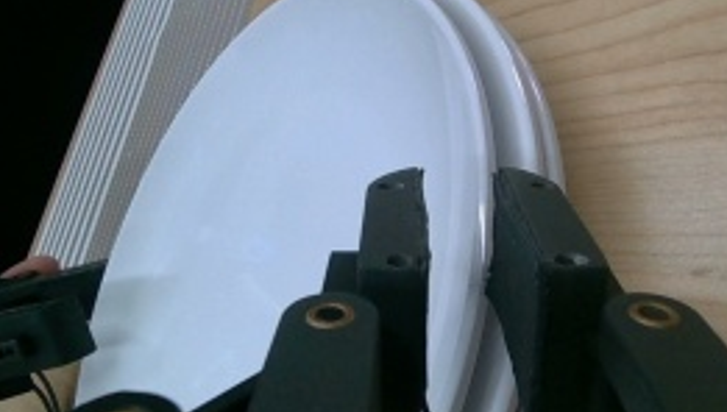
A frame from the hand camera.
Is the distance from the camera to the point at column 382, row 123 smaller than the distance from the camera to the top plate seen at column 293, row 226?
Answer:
Yes.
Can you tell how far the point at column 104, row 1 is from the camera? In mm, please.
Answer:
Around 1077 millimetres.
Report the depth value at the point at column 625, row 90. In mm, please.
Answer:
Around 132 millimetres.
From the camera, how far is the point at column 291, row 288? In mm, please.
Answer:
Around 198 millimetres.
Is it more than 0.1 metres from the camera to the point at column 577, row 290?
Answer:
No.
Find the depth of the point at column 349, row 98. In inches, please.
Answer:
Around 7.5 inches.
